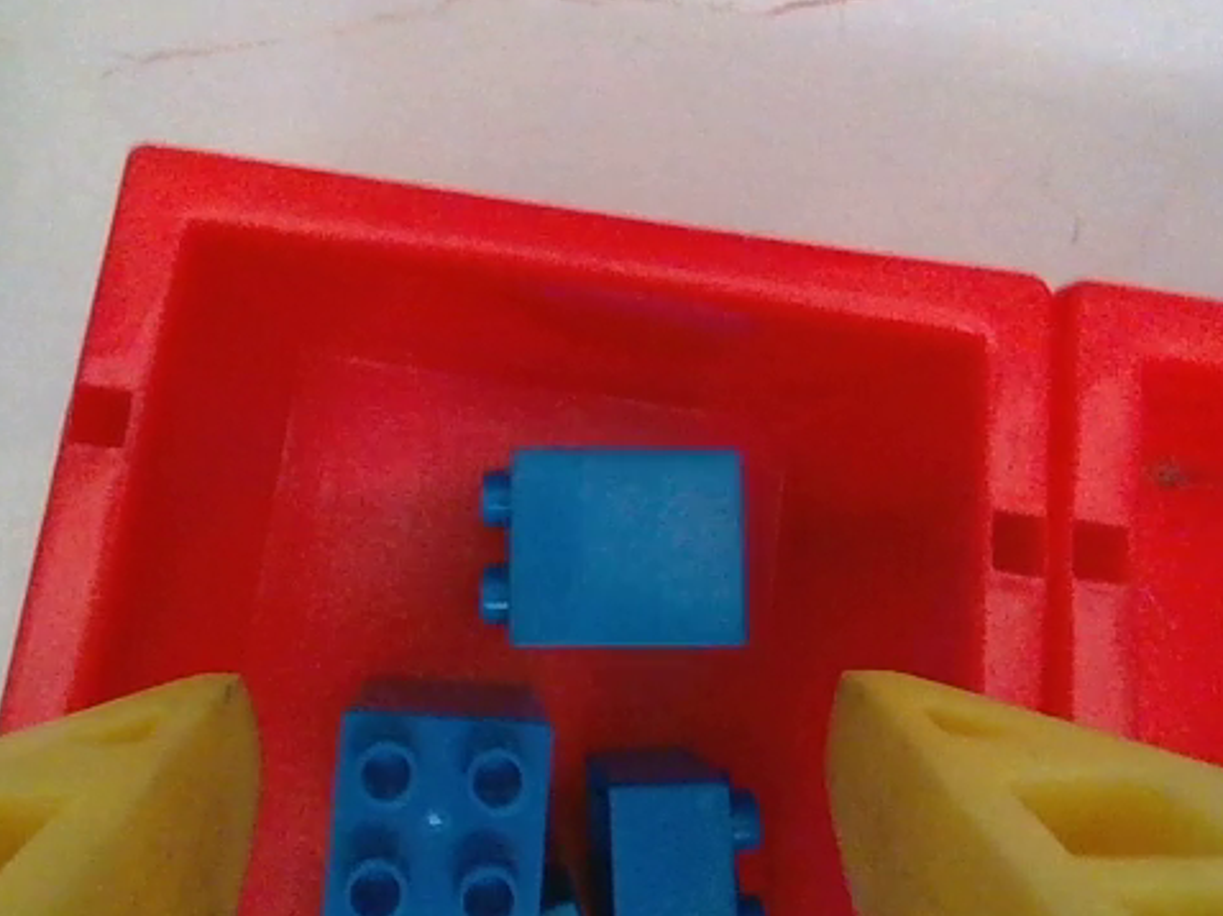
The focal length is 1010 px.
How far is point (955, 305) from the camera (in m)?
0.13
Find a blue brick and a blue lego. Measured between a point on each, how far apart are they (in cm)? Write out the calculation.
Blue brick: at (669, 820), depth ≈ 15.3 cm
Blue lego: at (623, 538), depth ≈ 16.1 cm
Offset in the image plane ≈ 4.2 cm
Depth offset = 16.1 - 15.3 = 0.8 cm
Total distance = √(offset in the image plane² + depth offset²) = √(4.2² + 0.8²) = 4.3 cm
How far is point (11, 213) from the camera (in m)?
0.20
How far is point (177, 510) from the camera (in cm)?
13.5
